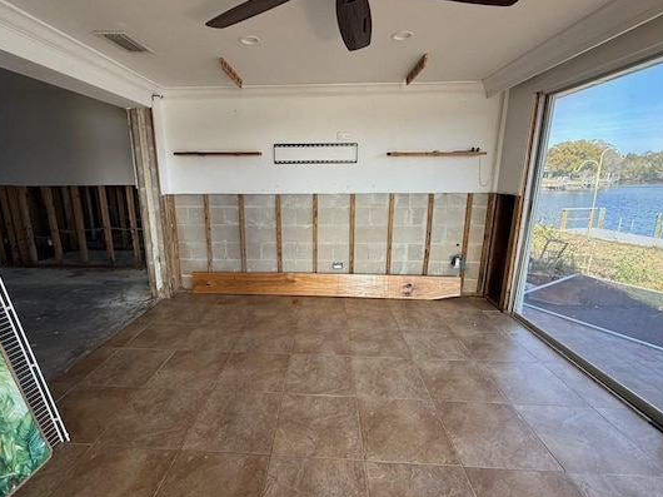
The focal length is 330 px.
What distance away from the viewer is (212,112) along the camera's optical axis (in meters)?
4.11

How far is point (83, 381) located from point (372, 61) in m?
3.76

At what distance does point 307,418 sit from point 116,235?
626cm

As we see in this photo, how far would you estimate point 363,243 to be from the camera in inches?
176

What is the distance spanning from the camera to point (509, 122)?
404cm

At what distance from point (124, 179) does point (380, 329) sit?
464 centimetres

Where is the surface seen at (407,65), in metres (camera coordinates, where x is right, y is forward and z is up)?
(0.73, 3.35, 1.81)

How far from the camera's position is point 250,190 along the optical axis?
4.31m

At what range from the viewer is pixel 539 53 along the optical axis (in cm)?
298

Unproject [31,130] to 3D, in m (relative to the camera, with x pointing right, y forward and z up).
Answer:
(-4.83, 4.94, 1.89)

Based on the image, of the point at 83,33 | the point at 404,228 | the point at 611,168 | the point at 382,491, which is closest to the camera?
the point at 382,491

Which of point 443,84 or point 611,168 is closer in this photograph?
point 611,168

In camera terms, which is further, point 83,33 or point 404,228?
point 404,228

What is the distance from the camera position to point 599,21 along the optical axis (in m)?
2.38

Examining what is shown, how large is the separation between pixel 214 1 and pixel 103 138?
13.5 ft

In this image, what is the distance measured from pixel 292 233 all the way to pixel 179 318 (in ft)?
5.74

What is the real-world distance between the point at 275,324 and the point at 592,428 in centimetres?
266

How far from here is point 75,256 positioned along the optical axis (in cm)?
588

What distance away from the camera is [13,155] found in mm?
5018

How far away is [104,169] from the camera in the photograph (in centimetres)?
507

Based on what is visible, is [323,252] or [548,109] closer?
[548,109]

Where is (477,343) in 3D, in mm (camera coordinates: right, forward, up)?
(1401, 3332, -927)

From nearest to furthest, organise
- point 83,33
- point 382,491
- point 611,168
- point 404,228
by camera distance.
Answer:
point 382,491 → point 83,33 → point 611,168 → point 404,228
